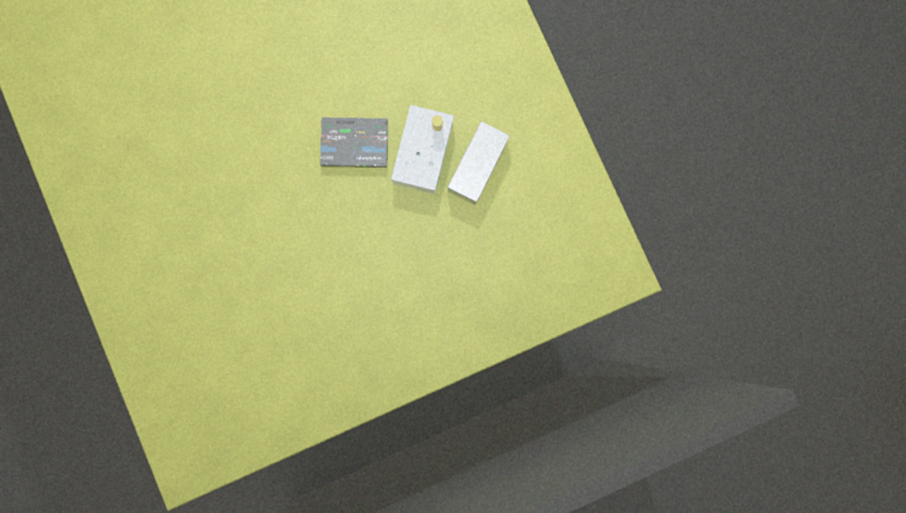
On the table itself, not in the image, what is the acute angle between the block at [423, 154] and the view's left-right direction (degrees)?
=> 76
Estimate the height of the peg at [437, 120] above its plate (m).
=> 0.032
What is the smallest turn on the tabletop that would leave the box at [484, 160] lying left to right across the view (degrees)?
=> 64
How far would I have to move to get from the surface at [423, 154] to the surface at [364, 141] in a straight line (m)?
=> 0.100
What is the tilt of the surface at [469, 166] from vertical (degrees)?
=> 90
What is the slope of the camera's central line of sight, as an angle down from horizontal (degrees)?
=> 84
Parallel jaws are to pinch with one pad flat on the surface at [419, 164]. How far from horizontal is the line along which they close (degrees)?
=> 90
